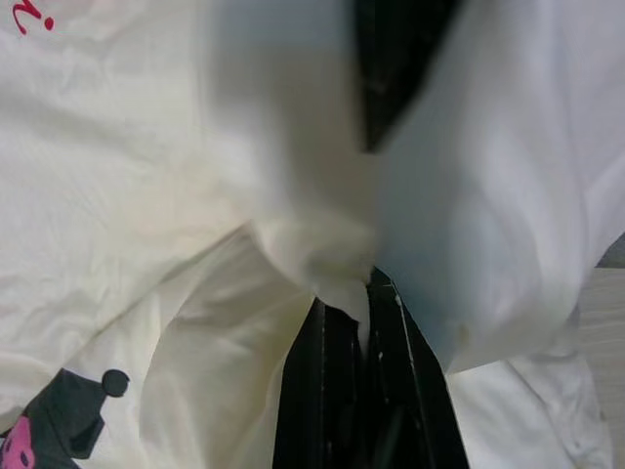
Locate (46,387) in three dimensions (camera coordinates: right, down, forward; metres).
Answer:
(-0.201, 0.118, 0.296)

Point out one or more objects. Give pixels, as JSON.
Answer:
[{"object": "blanket", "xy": [332, 265]}]

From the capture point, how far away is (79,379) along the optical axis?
0.954 ft

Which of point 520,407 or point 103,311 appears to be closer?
point 520,407

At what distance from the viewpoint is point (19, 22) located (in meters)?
0.234

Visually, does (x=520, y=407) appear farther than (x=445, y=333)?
Yes

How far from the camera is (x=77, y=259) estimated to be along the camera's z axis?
0.273m

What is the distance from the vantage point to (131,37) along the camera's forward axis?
0.711 feet

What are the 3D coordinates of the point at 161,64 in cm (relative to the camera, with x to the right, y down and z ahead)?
(-8.3, -9.0, 21.5)

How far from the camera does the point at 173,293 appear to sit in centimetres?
25.6

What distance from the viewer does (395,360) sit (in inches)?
2.75

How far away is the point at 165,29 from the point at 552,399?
0.281 meters

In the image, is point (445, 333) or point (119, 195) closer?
point (445, 333)

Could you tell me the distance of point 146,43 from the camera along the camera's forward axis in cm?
21.4

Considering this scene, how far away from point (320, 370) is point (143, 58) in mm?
214

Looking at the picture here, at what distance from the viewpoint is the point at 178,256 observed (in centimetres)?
25.0

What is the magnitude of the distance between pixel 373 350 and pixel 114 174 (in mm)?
226

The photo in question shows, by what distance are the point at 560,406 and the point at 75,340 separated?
1.016ft
